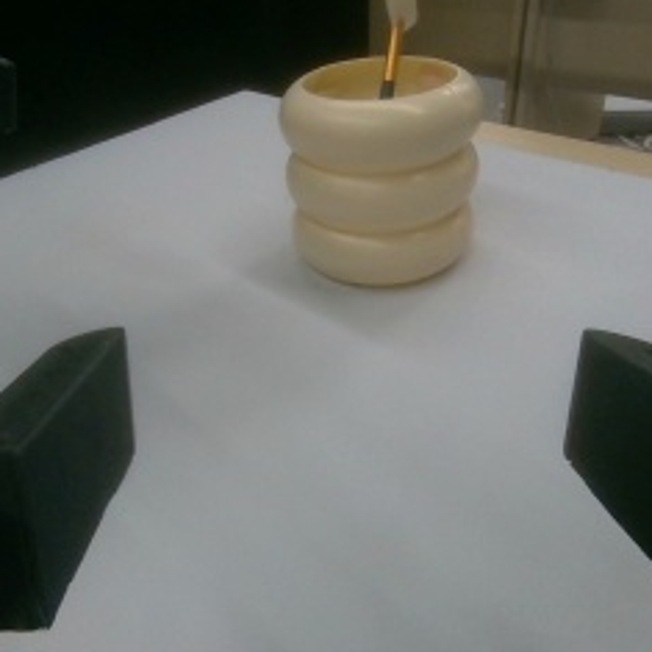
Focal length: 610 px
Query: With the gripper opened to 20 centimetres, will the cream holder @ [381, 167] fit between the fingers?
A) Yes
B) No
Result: A
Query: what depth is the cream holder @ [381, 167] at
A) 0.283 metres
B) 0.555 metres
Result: A
